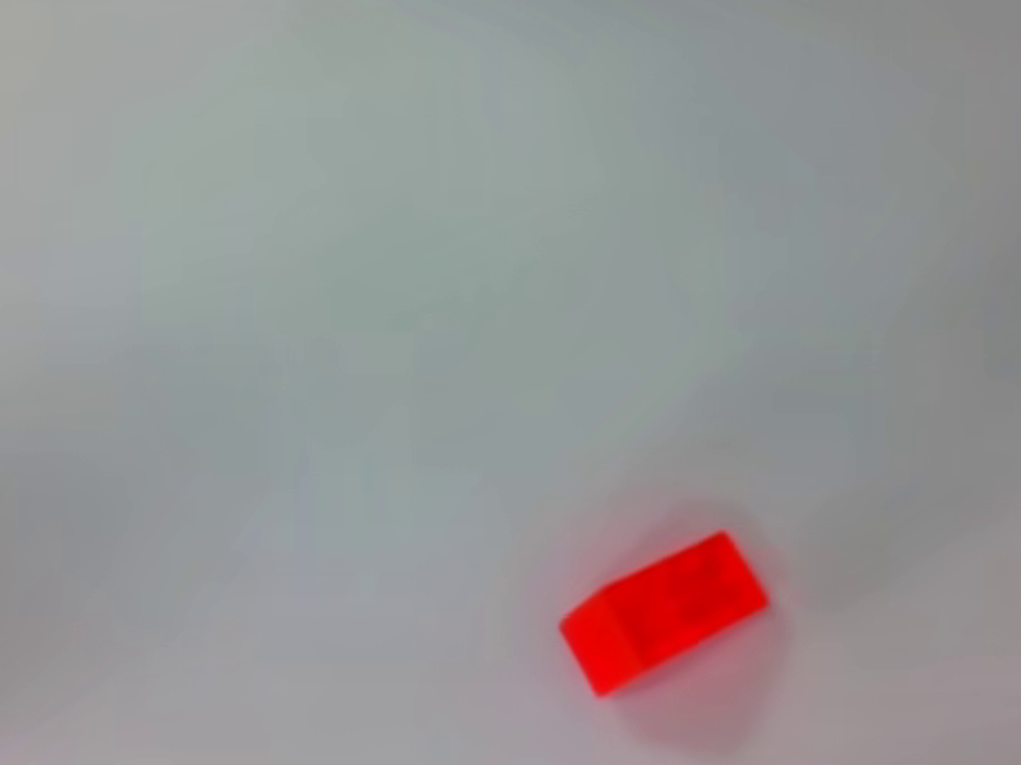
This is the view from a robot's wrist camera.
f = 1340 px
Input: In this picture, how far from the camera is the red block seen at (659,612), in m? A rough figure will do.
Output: 0.24
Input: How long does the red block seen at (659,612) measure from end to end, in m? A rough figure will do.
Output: 0.03
